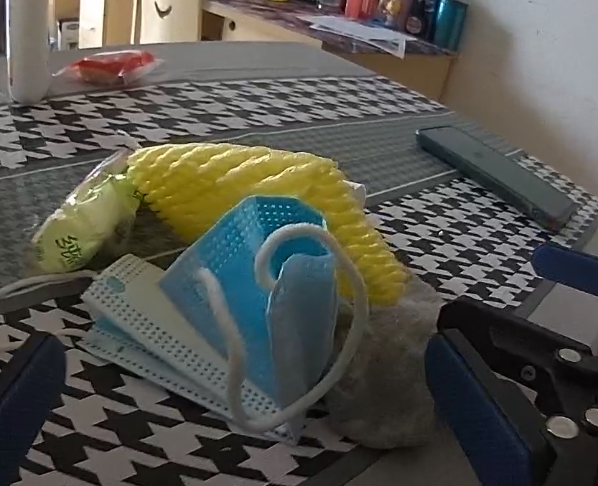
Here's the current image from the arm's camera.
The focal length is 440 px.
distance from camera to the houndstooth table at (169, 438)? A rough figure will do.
about 13 centimeters
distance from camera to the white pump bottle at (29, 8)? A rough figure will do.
about 26 centimeters
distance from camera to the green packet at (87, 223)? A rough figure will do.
about 17 centimeters
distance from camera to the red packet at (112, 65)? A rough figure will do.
about 36 centimeters
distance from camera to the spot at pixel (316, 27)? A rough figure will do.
about 86 centimeters
